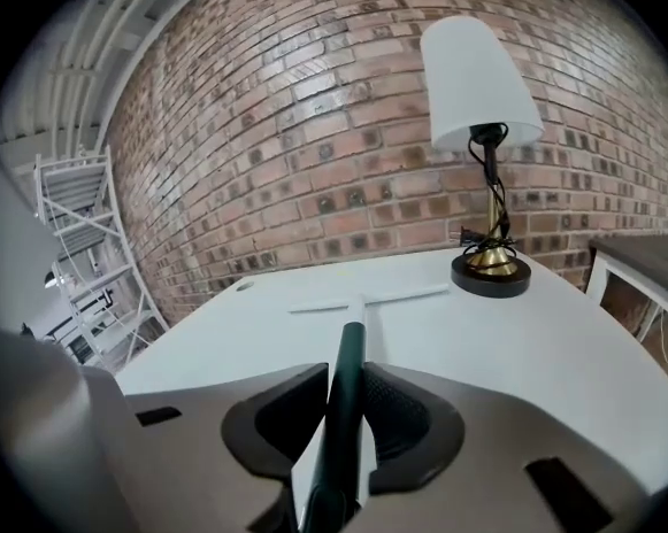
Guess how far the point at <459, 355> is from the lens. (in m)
0.139 meters
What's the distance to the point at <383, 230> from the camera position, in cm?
41.7 centimeters
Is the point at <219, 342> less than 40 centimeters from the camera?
yes
